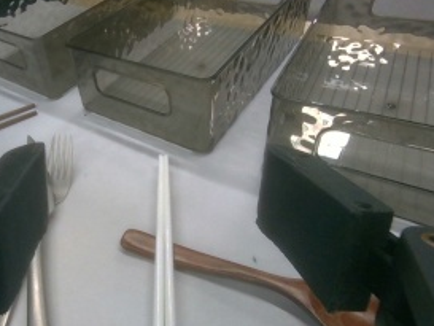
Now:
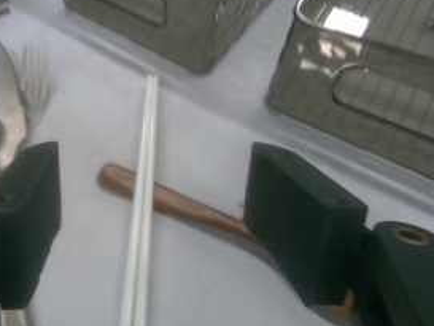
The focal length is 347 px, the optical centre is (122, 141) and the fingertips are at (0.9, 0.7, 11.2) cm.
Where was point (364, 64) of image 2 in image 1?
[341, 128]
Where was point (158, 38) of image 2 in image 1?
[165, 127]
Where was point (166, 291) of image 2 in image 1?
out of view
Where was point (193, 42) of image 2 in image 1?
[195, 126]
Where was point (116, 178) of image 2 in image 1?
[138, 243]
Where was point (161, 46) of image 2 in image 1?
[168, 133]
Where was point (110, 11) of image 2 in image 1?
[123, 108]
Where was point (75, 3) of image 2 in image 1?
[93, 105]
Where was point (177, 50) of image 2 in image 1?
[182, 134]
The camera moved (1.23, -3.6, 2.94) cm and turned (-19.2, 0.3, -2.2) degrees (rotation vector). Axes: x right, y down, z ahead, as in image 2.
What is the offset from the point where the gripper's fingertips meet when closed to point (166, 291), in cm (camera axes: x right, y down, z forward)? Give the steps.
Match in image 1: out of view, so can't triangulate
Depth ≈ 18.9 cm
Right of the camera = (x - centre x) × depth / focal length = (166 - 122) × 18.9 / 347 = 2.4 cm
Down from the camera = (y - centre y) × depth / focal length = (291 - 141) × 18.9 / 347 = 8.2 cm
From the fingertips = (right, down, depth) - fingertips = (2.4, 8.2, 18.9) - (0.9, 0.7, 11.2) = (1.5, 7.5, 7.7) cm
Between the fingers? no
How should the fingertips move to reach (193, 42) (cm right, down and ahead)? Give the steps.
Match in image 1: (195, 126)
Lens distortion: small
With the camera's turn undone = (195, 126) rotated by (19.2, -0.3, 2.2) degrees = (201, 6)
Shift in y = 6 - 42 = -36 px
Pixels from centre = 6 - 141 = -135 px
Depth = (focal length × move down - pixels from centre × move ahead) / shift = (347 × (-3.6) - (-135) × 2.94) / (-36) = (-1249.2 - (-396.9)) / (-36) = -852.3 / (-36) = 23.7 cm
Right of the camera = (x - centre x) × depth / focal length = (193 - 122) × 23.7 / 347 = 4.8 cm
Down from the camera = (y - centre y) × depth / focal length = (42 - 141) × 23.7 / 347 = -6.8 cm
From the fingertips = (right, down, depth) - fingertips = (4.8, -6.8, 23.7) - (0.9, 0.7, 11.2) = (3.9, -7.5, 12.5) cm
Between the fingers? no
